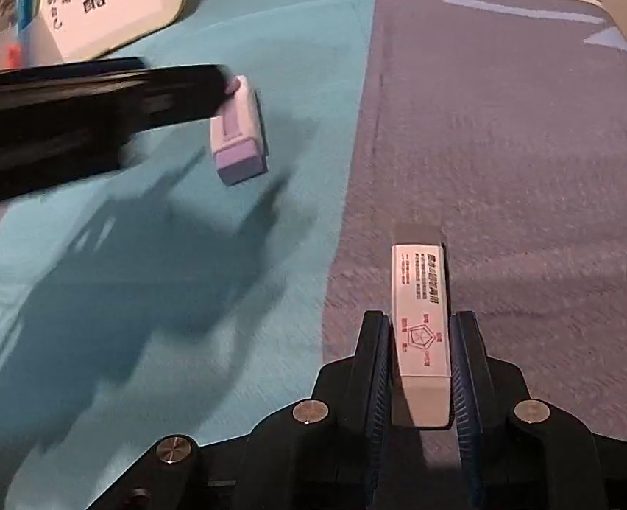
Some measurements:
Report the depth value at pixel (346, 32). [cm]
26.9
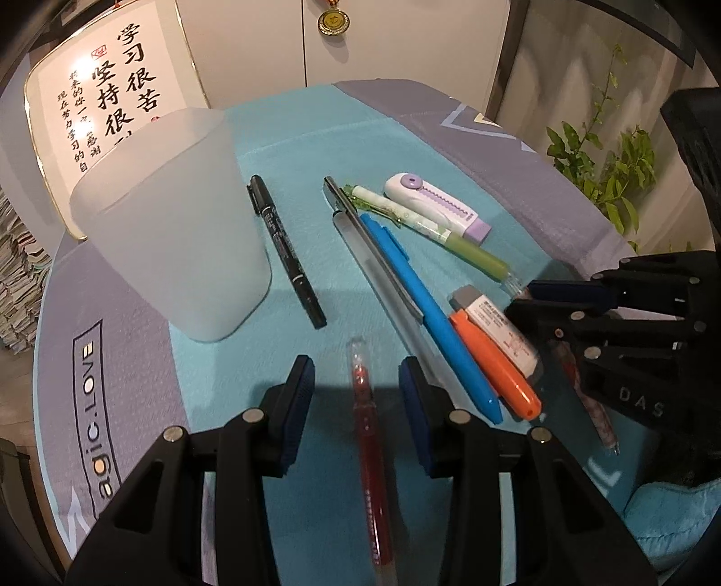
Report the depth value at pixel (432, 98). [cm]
32.7
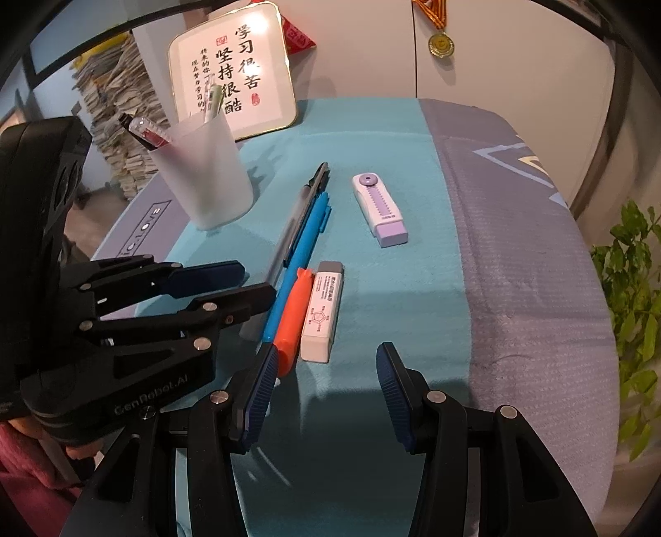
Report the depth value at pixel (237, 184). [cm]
20.1
